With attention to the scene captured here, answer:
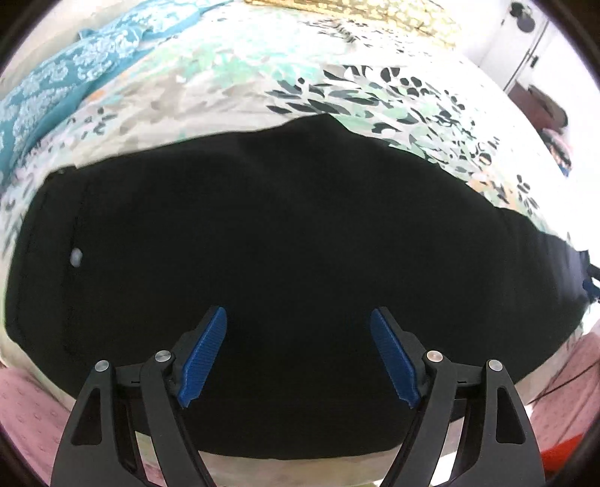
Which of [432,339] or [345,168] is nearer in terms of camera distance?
[432,339]

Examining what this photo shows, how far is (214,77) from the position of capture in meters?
0.259

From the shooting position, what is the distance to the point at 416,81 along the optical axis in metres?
0.333

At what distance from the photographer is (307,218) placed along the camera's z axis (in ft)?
0.503

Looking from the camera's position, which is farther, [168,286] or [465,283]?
[465,283]

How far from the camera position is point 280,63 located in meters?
0.292

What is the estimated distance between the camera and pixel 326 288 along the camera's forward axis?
137mm

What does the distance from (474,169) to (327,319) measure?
30.0 cm

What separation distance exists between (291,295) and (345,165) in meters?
0.111

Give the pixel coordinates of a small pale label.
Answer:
[76, 257]

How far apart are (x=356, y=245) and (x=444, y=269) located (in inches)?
3.03

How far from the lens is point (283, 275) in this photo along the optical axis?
13.7 centimetres

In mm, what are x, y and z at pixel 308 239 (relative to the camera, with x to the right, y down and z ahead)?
(8, -5, 148)

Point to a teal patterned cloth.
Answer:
(56,86)

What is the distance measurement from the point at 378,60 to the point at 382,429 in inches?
23.13

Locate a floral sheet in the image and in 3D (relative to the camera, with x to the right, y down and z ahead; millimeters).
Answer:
(337, 86), at (62, -243, 280)

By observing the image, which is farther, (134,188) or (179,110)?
(179,110)

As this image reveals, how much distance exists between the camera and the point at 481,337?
132 mm

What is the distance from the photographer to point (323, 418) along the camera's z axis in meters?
0.106

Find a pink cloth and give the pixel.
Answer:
(22, 404)

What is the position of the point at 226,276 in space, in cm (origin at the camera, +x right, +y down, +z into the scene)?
(-4.2, 1.7, 13.3)
